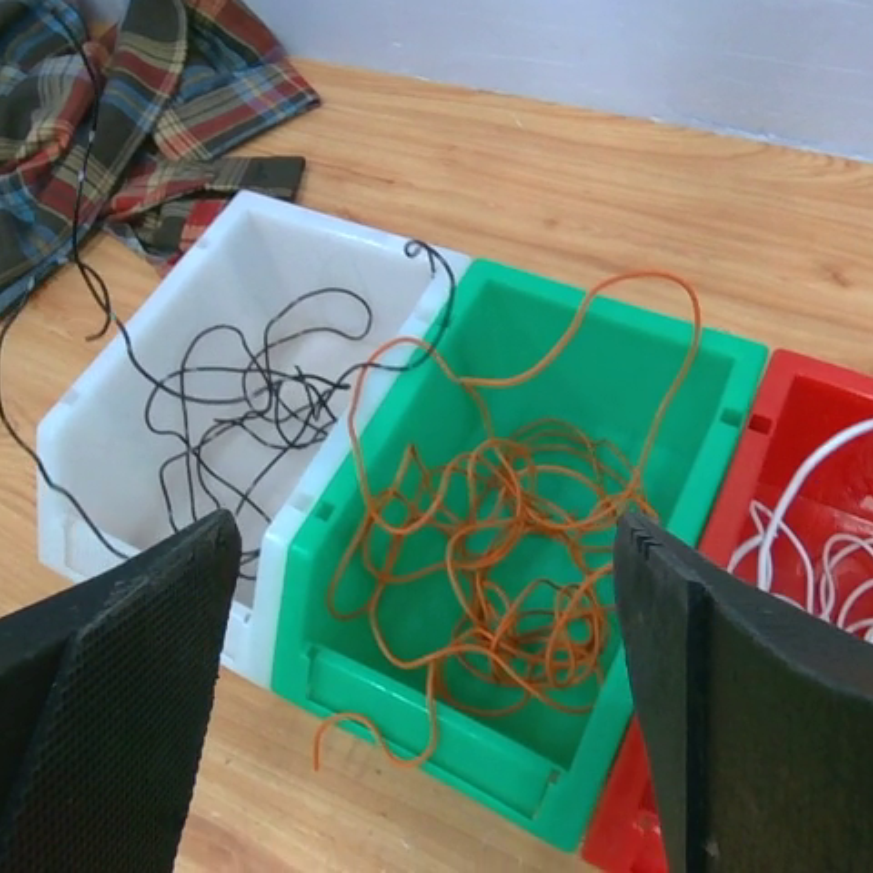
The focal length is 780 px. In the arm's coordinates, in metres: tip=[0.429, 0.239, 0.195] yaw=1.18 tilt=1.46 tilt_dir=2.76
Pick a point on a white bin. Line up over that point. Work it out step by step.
White bin: pixel (275, 250)
Going straight down, the gripper lands at: (486, 715)
Error right in the image ≈ -0.092 m
Error up in the image ≈ 0.208 m
Image right, in the arm's axes = (cos(yaw), sin(yaw)) = (cos(1.18), sin(1.18)) = (0.381, 0.925)
Image up, in the arm's axes = (-sin(yaw), cos(yaw)) = (-0.925, 0.381)
Move = error right × image right + error up × image up = -0.092 × (0.381, 0.925) + 0.208 × (-0.925, 0.381) = (-0.227, -0.006) m
Goal = tip + move = (0.429, 0.239) + (-0.227, -0.006) = (0.202, 0.233) m
Distance to move = √((-0.227)² + (-0.006)²) = 0.227 m
Lined up before the move (within 0.02 m)? 0.227 ≥ 0.02, so no
